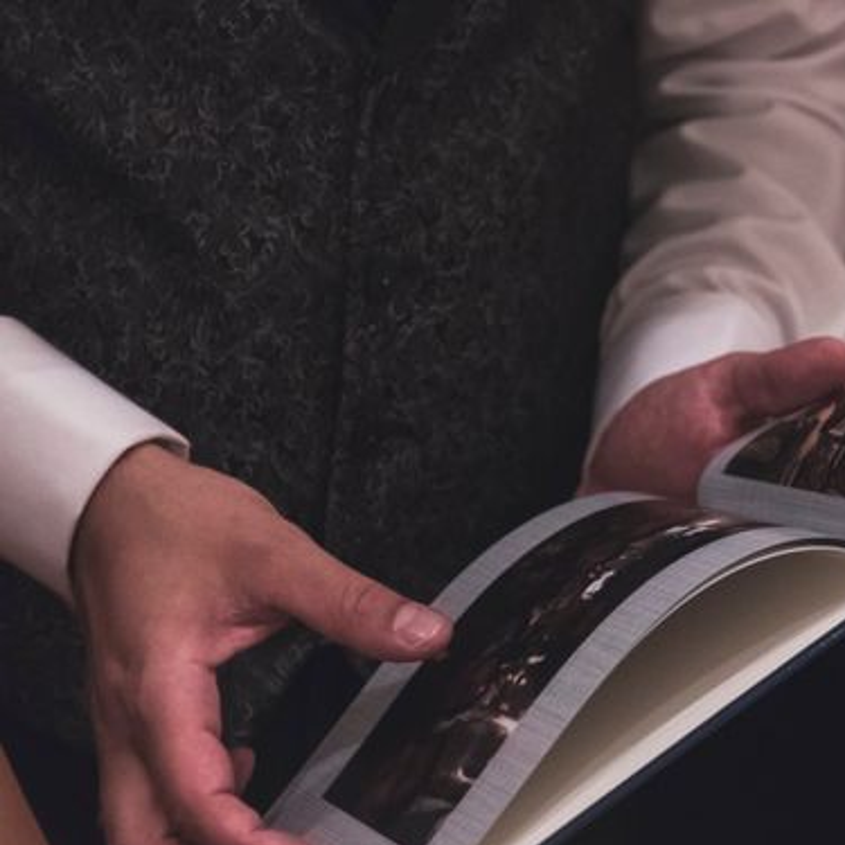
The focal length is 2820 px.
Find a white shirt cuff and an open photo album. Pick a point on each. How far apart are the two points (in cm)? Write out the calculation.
White shirt cuff: pixel (677, 345), depth ≈ 127.5 cm
Open photo album: pixel (753, 550), depth ≈ 90.4 cm
Difference across the image ≈ 9.6 cm
Depth difference = 127.5 − 90.4 = 37.1 cm
Total distance = √(difference across the image² + depth difference²) = √(9.6² + 37.1²) = 38.3 cm
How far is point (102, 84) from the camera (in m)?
1.122
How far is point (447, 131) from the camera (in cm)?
118.8
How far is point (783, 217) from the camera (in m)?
1.350
